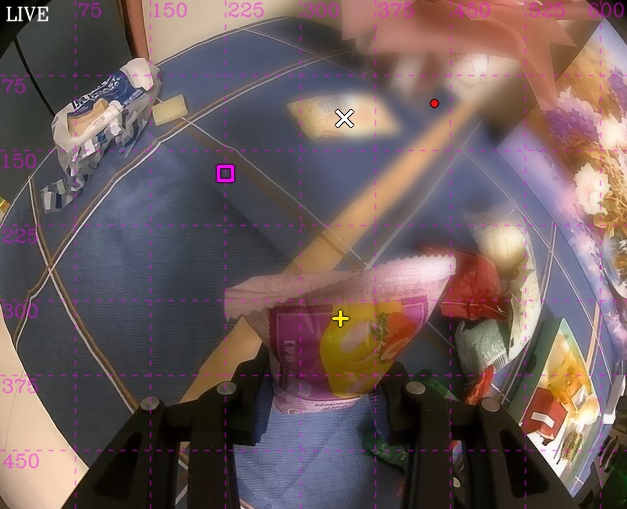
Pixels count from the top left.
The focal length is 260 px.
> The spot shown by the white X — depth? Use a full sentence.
The spot shown by the white X appears at a camera distance of 22.3 centimeters.
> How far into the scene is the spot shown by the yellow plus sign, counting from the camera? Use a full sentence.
The spot shown by the yellow plus sign is at a depth of 6.5 centimeters.
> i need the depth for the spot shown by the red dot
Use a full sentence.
The depth of the spot shown by the red dot is 30.7 centimeters.
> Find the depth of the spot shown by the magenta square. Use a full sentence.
The camera is separated from the spot shown by the magenta square by 21.3 centimeters.
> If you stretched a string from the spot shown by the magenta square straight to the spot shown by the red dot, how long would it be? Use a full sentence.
The spot shown by the magenta square and the spot shown by the red dot sit about 31.6 centimeters from each other.
